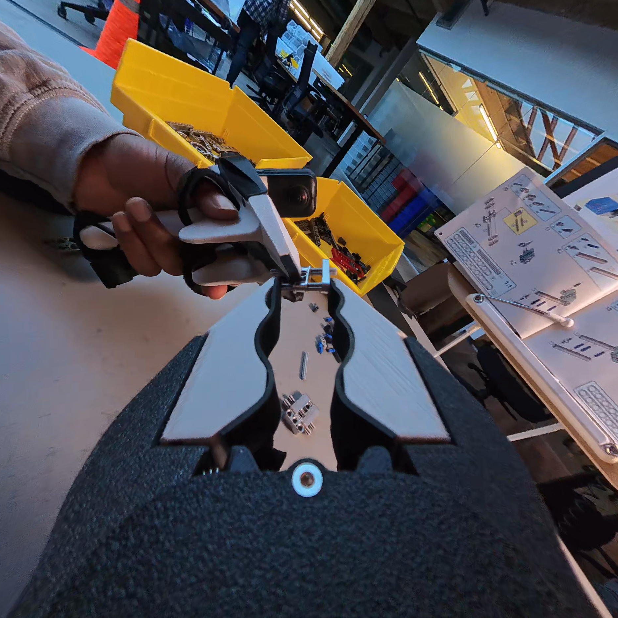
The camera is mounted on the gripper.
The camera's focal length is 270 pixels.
pixel (295, 314) depth from viewpoint	0.36 m
the pale table near (59, 353) → pixel (103, 330) length	0.03 m
the open instruction booklet near (525, 254) or the pale table near (59, 353) in front	the pale table
farther item, the axle near (303, 365) vs pixel (144, 6)	pixel (144, 6)
Distance (the axle near (303, 365), the open instruction booklet near (525, 254))	0.30 m
